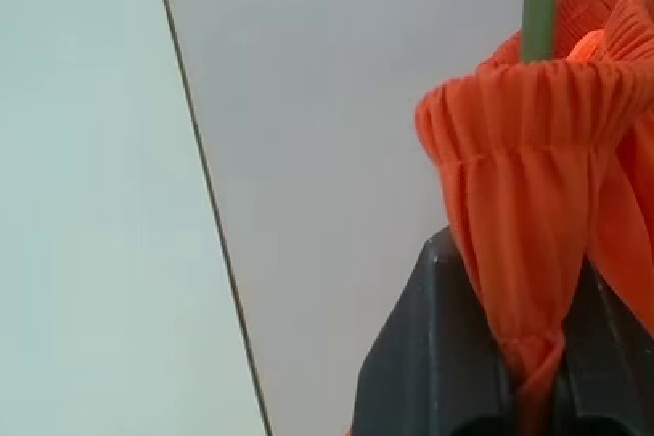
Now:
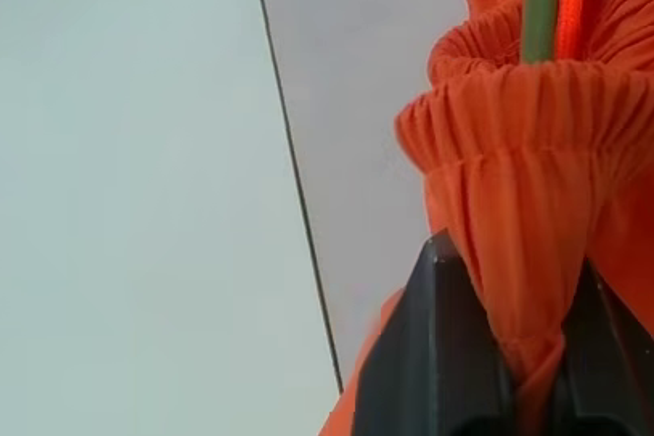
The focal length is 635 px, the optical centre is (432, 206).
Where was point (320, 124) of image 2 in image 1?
[239, 186]
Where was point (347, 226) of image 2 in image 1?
[268, 291]
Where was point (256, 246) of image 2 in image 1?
[172, 312]
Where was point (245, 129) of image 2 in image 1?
[159, 188]
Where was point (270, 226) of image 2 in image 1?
[187, 290]
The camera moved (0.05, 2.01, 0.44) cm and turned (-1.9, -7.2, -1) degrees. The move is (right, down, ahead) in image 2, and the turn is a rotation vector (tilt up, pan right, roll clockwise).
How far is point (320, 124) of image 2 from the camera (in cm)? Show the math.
Match in image 1: (239, 186)
Lens distortion: small
Corrected for the turn = (239, 186) rotated by (1.9, 7.2, 1) degrees = (324, 163)
Shift in y = 163 - 124 = 39 px
Pixels from centre = 163 - 206 = -43 px
Depth = (focal length * move down - pixels from centre * move ahead) / shift = (635 * 2.01 - (-43) * 0.44) / 39 = (1276.35 - (-18.92)) / 39 = 1295.27 / 39 = 33.2 cm
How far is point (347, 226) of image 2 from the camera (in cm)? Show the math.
Match in image 1: (268, 291)
Lens distortion: small
Corrected for the turn = (268, 291) rotated by (1.9, 7.2, 1) degrees = (350, 266)
Shift in y = 266 - 226 = 40 px
Pixels from centre = 266 - 206 = 60 px
Depth = (focal length * move down - pixels from centre * move ahead) / shift = (635 * 2.01 - 60 * 0.44) / 40 = (1276.35 - 26.4) / 40 = 1249.95 / 40 = 31.2 cm
